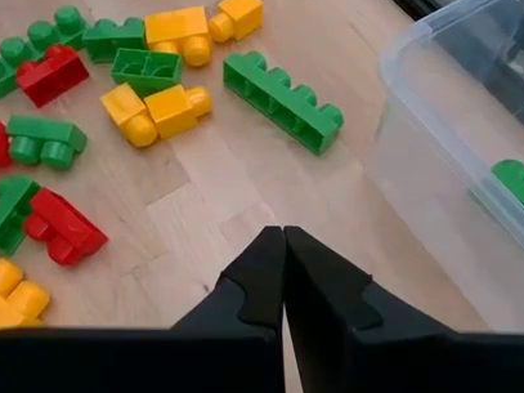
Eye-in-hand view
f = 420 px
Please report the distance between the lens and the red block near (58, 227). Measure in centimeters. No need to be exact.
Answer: 34 cm
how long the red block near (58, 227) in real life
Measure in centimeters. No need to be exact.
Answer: 7 cm
